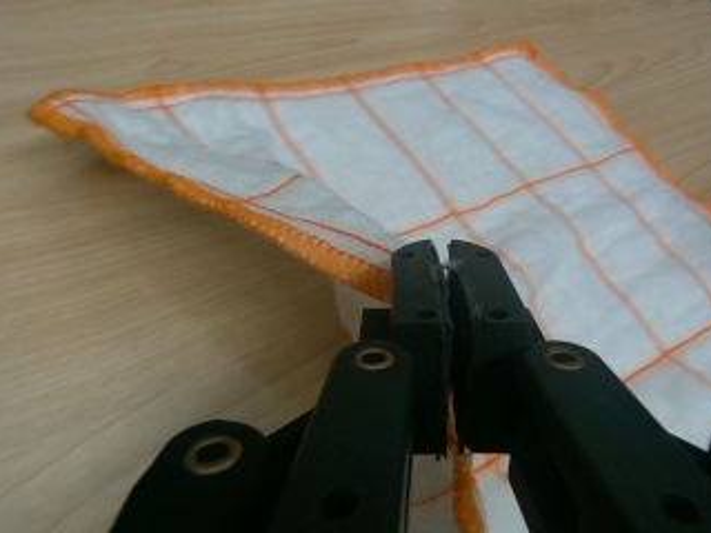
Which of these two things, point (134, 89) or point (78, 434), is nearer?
point (78, 434)

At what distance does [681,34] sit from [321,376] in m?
0.411

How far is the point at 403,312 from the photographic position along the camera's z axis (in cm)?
8.2

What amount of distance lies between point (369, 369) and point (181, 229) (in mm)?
130

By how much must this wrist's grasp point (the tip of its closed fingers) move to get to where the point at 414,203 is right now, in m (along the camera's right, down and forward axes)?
(0.006, -0.035, 0.093)

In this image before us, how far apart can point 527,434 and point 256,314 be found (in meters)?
0.111

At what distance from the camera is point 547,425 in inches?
2.35

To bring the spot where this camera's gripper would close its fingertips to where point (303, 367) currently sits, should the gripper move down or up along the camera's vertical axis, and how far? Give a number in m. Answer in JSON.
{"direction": "down", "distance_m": 0.025}

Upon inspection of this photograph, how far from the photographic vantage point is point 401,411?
60 millimetres

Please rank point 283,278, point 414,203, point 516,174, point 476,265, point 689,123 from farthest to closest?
point 689,123 → point 516,174 → point 414,203 → point 283,278 → point 476,265

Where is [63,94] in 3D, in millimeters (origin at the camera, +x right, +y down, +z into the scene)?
(-109, -65, 189)

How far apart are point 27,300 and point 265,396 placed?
78 mm

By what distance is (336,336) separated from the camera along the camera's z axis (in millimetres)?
164

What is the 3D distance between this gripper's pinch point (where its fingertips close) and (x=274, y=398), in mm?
65

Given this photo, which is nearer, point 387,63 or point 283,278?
point 283,278

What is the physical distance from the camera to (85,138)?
0.597 ft

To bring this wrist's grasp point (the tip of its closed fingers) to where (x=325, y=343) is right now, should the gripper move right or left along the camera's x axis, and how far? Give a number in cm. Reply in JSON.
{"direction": "left", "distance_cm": 2.9}

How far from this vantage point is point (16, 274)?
0.523 feet

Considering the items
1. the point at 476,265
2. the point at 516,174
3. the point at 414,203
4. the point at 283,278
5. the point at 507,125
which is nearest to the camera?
the point at 476,265

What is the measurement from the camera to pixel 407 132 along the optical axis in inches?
9.14

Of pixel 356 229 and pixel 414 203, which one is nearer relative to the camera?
pixel 356 229

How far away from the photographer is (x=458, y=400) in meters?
0.083

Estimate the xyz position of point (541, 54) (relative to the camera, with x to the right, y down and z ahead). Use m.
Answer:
(0.121, -0.139, 0.305)

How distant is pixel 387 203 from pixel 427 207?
0.058ft

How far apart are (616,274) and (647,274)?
17mm

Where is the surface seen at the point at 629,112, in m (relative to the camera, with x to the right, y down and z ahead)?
(0.170, -0.096, 0.283)

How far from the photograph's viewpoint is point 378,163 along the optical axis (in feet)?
0.710
